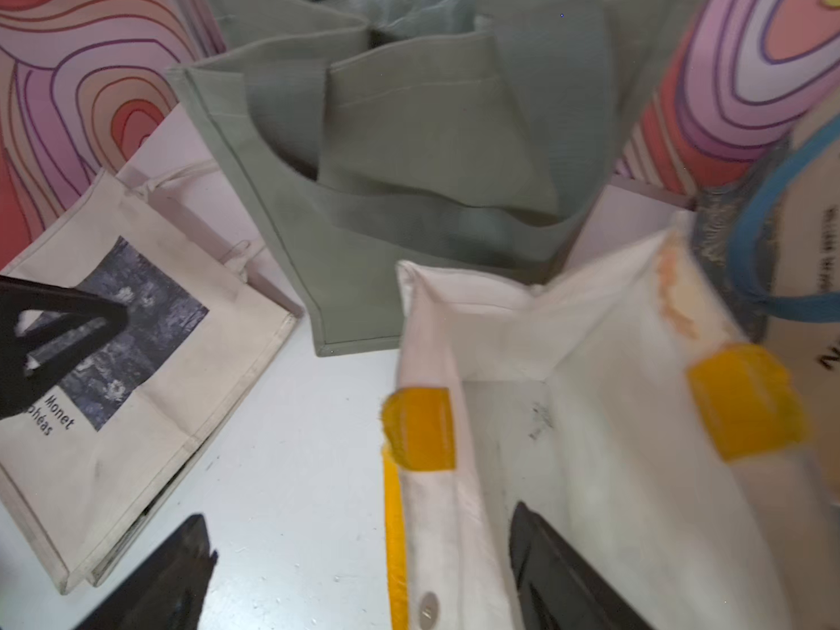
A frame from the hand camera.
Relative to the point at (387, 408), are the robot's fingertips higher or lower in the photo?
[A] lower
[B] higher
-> [A] lower
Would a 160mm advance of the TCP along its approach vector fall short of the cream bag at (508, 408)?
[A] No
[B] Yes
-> [B] Yes
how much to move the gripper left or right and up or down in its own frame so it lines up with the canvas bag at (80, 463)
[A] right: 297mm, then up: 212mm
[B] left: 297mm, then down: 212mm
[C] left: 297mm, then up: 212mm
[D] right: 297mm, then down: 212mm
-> [B] left: 297mm, then down: 212mm
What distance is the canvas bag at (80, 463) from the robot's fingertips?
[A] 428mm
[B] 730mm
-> [A] 428mm
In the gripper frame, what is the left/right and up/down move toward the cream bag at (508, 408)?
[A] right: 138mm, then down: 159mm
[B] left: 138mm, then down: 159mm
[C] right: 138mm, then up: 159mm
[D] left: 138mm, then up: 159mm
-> [A] right: 138mm, then down: 159mm
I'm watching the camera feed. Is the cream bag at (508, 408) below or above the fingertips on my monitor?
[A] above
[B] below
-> [A] above
